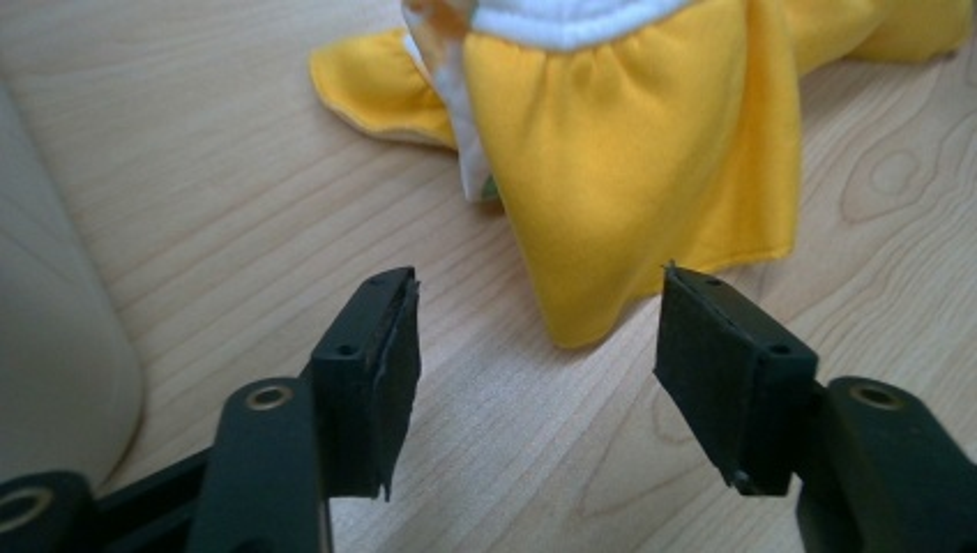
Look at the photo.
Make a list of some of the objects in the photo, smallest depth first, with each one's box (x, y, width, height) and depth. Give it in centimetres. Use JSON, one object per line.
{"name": "white plastic container", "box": [0, 85, 143, 401], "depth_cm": 9.9}
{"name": "yellow cloth", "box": [311, 0, 661, 348], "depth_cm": 12.1}

